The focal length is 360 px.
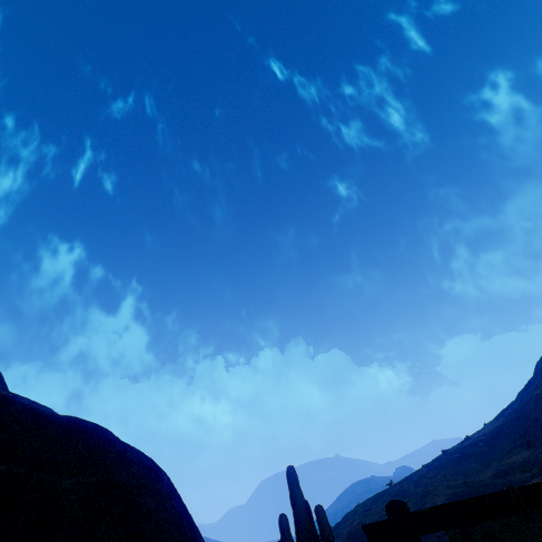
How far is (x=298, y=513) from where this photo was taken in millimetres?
9550

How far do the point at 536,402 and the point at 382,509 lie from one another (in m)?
17.3

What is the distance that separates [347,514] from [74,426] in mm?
44179

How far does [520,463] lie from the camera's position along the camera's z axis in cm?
2493

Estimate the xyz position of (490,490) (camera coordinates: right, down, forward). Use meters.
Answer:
(13.99, 14.13, 23.38)

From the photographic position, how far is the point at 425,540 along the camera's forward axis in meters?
23.1

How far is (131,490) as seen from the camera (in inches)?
264

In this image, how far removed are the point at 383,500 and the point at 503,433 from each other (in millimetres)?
13422

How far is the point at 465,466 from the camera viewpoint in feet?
109

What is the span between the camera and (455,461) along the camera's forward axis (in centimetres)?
3540

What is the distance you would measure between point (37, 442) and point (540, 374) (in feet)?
161

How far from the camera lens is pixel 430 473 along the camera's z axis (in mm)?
35162

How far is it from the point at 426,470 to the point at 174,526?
37947 millimetres

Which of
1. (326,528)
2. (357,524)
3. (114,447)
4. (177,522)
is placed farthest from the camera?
(357,524)

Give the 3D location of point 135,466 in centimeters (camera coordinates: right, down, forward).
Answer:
(-306, 439, 764)

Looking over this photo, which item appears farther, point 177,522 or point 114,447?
point 114,447

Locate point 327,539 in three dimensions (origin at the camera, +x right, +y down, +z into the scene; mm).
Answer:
(1412, 6823, 8930)

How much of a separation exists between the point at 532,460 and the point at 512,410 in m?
20.0

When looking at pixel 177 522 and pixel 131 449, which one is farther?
pixel 131 449

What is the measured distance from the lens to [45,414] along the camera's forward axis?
854 cm

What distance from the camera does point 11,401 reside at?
846 cm

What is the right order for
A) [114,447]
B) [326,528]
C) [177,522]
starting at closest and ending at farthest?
[177,522] → [114,447] → [326,528]
